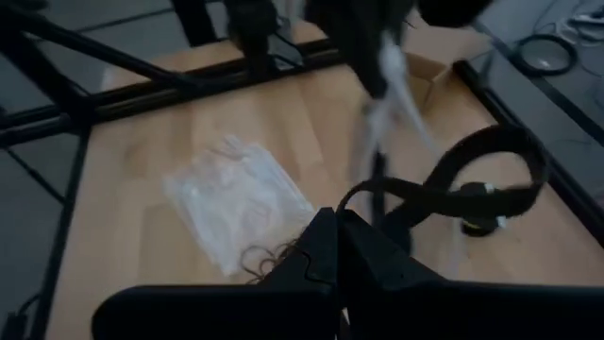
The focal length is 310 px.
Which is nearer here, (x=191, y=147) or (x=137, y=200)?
(x=137, y=200)

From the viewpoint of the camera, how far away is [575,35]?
1689 millimetres

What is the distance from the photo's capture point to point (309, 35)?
2.235 feet

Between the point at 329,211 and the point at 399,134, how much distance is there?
44.8cm

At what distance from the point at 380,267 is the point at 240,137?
508 mm

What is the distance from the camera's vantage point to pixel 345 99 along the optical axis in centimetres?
57.7

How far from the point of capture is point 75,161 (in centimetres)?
55.5

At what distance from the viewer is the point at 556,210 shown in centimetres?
41.7

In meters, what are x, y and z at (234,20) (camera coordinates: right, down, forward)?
(-0.118, -0.251, 0.508)

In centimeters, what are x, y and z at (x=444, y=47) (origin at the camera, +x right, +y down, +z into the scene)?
(25.7, -22.7, 56.0)

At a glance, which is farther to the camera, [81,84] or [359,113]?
[81,84]

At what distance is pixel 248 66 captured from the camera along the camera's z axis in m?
0.612

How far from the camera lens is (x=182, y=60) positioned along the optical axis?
688mm

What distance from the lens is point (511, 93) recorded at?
150.9 centimetres

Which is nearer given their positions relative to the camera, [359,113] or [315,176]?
[315,176]

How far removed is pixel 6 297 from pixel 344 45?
0.558 m

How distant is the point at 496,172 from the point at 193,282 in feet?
1.529
